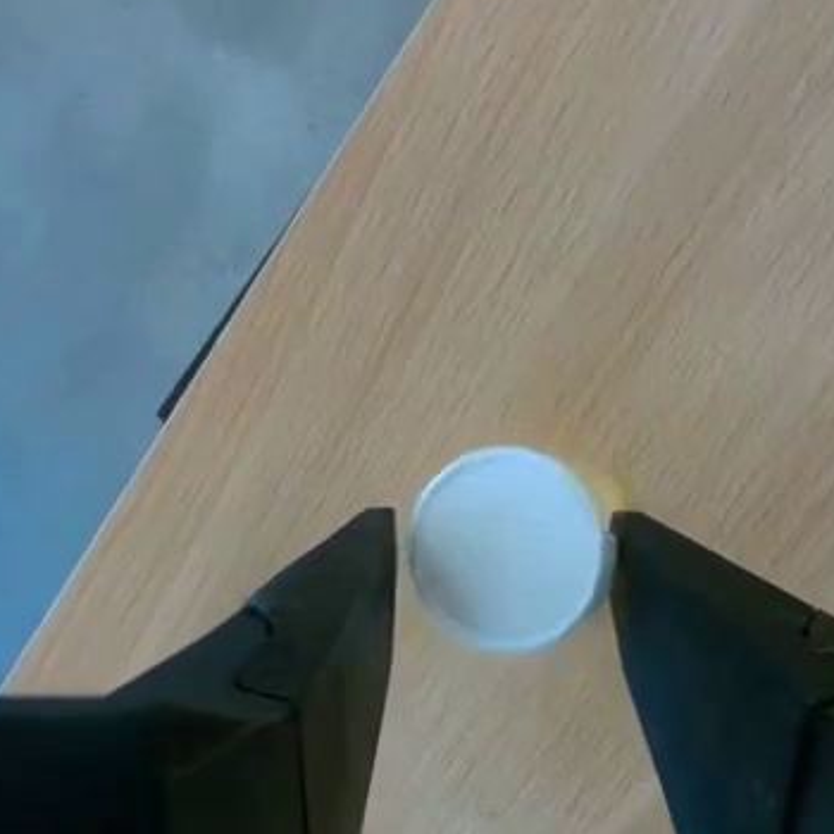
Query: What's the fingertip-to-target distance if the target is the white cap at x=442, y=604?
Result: 0.016 metres
